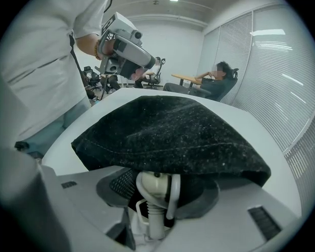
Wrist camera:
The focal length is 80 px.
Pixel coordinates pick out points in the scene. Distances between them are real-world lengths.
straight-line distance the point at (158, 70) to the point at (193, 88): 6 feet
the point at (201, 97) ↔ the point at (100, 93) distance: 10 feet
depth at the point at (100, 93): 7 feet
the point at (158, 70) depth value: 7 feet
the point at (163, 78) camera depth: 9 feet
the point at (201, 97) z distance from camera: 3 feet
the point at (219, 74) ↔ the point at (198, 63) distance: 7 feet
